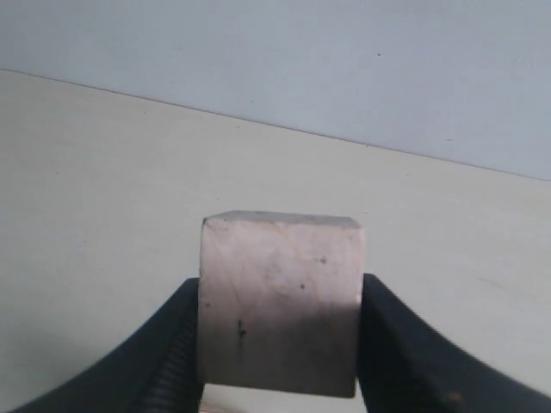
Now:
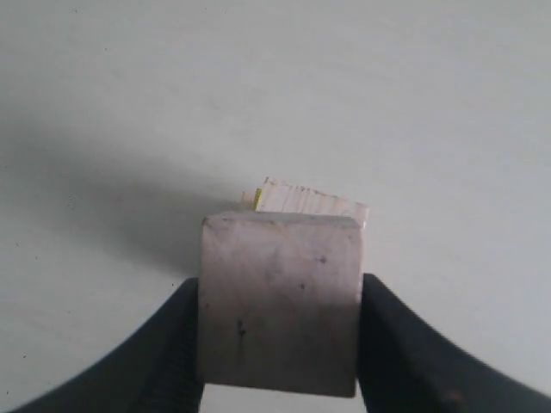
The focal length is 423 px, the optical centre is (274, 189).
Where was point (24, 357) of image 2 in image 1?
out of view
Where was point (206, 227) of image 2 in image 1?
moved
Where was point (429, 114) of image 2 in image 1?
hidden
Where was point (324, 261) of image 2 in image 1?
moved
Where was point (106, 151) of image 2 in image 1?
[91, 353]
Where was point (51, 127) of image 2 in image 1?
[55, 333]
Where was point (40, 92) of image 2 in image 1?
[53, 305]
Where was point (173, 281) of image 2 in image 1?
out of view
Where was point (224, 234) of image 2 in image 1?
moved
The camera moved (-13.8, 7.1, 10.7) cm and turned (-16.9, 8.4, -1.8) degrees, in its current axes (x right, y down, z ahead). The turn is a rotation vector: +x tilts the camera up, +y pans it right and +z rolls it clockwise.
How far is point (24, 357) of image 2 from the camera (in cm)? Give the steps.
Match in image 1: out of view, so can't triangulate
Estimated depth ≈ 36.2 cm
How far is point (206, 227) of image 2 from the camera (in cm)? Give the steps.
Match in image 1: it moved, so can't triangulate
Estimated depth ≈ 10.1 cm
